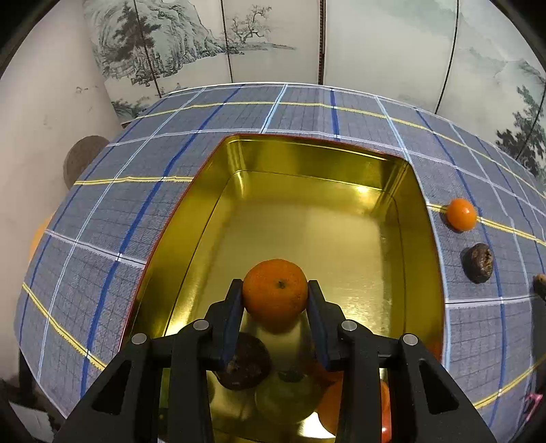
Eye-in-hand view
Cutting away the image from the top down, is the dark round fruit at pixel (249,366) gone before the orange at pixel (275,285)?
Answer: No
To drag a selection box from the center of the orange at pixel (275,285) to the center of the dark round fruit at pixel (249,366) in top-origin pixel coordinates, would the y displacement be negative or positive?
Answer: Positive
